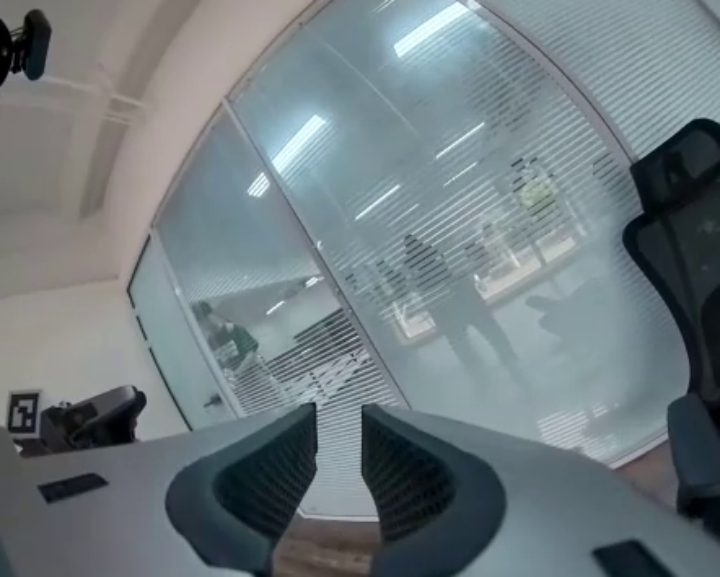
> Guess how far the spot at (272, 123) is from the lens.
A: 205.6 centimeters
B: 84.5 centimeters
C: 131.9 centimeters
B
> Compare the depth of the spot at (484, 238) and the spot at (372, 251). Which is farther?
A: the spot at (484, 238)
B: the spot at (372, 251)
B
> Say the depth of the spot at (251, 229).
A: 96.4 centimeters
B: 51.1 centimeters
A
> camera to the spot at (395, 160) distance pls
A: 180.3 centimeters
B: 114.1 centimeters
C: 72.2 centimeters
C
> Which has the larger depth value, the spot at (344, 502) or the spot at (338, 318)?
A: the spot at (344, 502)
B: the spot at (338, 318)
A
